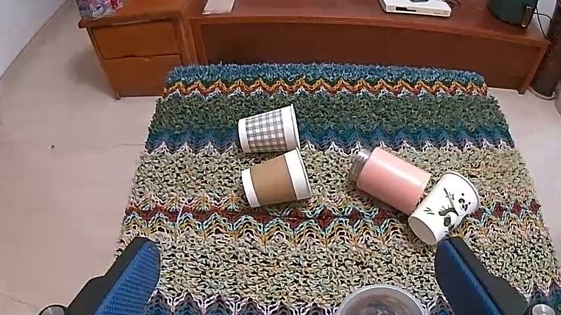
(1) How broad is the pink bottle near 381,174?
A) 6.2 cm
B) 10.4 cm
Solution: A
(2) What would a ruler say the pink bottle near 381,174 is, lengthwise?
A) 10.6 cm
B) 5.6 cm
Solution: A
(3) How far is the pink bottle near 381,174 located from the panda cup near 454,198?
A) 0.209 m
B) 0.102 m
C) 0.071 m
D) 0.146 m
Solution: B
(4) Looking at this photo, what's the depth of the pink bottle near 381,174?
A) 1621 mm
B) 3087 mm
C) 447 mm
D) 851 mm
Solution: C
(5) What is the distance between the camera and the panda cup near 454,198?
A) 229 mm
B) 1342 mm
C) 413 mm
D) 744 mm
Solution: C
